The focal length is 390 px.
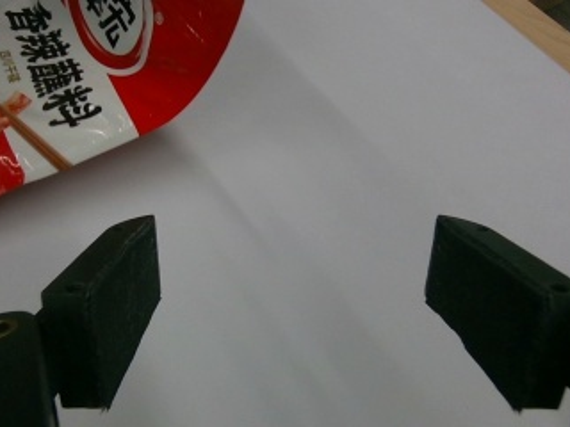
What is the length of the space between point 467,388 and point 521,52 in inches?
10.88

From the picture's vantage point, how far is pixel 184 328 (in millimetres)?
184

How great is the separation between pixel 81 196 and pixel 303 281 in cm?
12.9

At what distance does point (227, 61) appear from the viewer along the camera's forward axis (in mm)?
268

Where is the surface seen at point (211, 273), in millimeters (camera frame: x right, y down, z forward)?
(-38, 31, 198)

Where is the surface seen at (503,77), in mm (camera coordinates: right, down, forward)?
(169, -106, 310)

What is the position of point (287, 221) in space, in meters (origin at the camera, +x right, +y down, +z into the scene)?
(0.001, 0.005, 0.220)

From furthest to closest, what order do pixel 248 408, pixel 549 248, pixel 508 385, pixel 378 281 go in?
pixel 549 248 → pixel 378 281 → pixel 248 408 → pixel 508 385

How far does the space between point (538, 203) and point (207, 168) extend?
0.699 feet

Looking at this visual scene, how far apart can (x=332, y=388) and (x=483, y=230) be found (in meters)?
0.12

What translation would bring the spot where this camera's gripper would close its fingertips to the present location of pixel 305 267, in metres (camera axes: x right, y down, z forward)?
(0.009, 0.023, 0.097)

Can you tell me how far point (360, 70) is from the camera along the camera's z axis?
287 millimetres

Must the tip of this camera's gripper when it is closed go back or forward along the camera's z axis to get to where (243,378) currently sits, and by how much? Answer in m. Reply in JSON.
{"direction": "forward", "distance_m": 0.066}

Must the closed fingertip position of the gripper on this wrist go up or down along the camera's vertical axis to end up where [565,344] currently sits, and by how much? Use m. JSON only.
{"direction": "down", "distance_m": 0.017}

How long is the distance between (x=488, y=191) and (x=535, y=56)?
0.15 meters

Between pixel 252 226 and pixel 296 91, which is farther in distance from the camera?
pixel 296 91

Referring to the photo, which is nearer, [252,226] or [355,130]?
[252,226]

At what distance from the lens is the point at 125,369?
0.08m

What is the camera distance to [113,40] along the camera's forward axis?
0.664 ft

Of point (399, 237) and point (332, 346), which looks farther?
point (399, 237)

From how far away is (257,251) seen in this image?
0.21 m

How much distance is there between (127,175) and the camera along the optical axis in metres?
0.21

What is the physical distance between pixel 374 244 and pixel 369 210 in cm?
2.2

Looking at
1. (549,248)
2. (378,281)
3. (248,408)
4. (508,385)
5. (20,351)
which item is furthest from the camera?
(549,248)

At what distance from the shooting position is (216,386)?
0.574 feet

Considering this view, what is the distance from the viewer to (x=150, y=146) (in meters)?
0.23

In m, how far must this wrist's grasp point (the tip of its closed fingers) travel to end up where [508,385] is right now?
0.06
